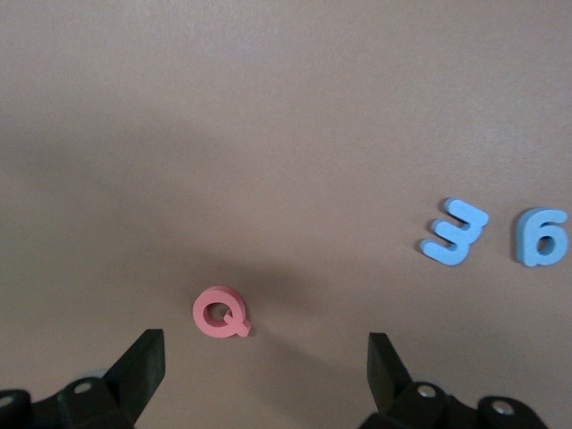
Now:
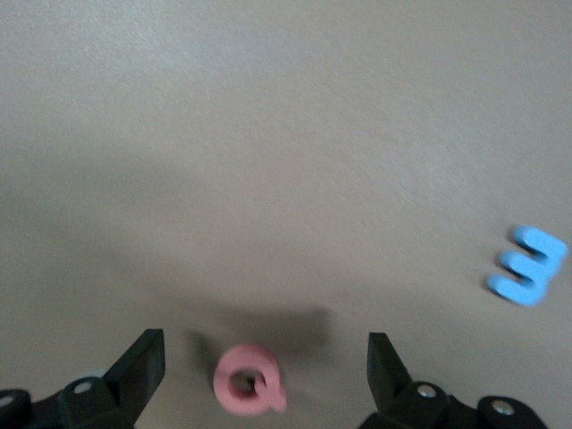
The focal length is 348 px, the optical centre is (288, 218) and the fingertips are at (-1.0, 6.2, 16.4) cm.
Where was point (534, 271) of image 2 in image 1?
[457, 236]
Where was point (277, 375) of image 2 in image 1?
[240, 310]
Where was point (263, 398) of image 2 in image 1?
[230, 326]
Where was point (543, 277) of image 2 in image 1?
[465, 241]
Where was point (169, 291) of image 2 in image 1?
[160, 240]
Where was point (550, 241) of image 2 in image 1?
[472, 211]
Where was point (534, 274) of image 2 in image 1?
[458, 239]
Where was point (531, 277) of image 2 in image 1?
[454, 241]
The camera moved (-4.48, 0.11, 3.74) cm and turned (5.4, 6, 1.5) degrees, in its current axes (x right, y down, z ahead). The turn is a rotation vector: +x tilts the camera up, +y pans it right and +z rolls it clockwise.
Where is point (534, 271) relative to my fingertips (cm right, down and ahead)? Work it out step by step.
In image 1: (457, 236)
Lens distortion: small
With the camera's turn undone = (457, 236) rotated by (-5.4, -6, -1.5) degrees = (416, 264)
Shift in x = 416 − 534 = -118 px
Pixels from centre = 416 − 288 = 128 px
Depth = (focal length × move right − pixels from centre × move ahead) ÷ shift = (348 × (-4.48) − 128 × 3.74) ÷ (-118) = (-1559.04 − 478.72) ÷ (-118) = -2037.76 ÷ (-118) = 17.3 cm
Right of the camera ≈ 12.4 cm
Down from the camera ≈ 2.7 cm
Offset = (right, down, depth) − fingertips = (12.4, 2.7, 17.3) − (-1.0, 6.2, 16.4) = (13.4, -3.5, 0.9) cm
Is that point where the fingertips would close? no
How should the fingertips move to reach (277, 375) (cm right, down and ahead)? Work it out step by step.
In image 1: (240, 310)
Lens distortion: small
With the camera's turn undone = (240, 310) rotated by (-5.4, -6, -1.5) degrees = (203, 350)
Shift in x = 203 − 277 = -74 px
Pixels from centre = 203 − 288 = -85 px
Depth = (focal length × move right − pixels from centre × move ahead) ÷ shift = (348 × (-4.48) − (-85) × 3.74) ÷ (-74) = (-1559.04 − (-317.9)) ÷ (-74) = -1241.14 ÷ (-74) = 16.8 cm
Right of the camera = (x − centre x) × depth ÷ focal length = (277 − 288) × 16.8 ÷ 348 = -0.5 cm
Down from the camera = (y − centre y) × depth ÷ focal length = (375 − 218) × 16.8 ÷ 348 = 7.6 cm
Offset = (right, down, depth) − fingertips = (-0.5, 7.6, 16.8) − (-1.0, 6.2, 16.4) = (0.5, 1.4, 0.4) cm
Is that point where the fingertips would close? maybe
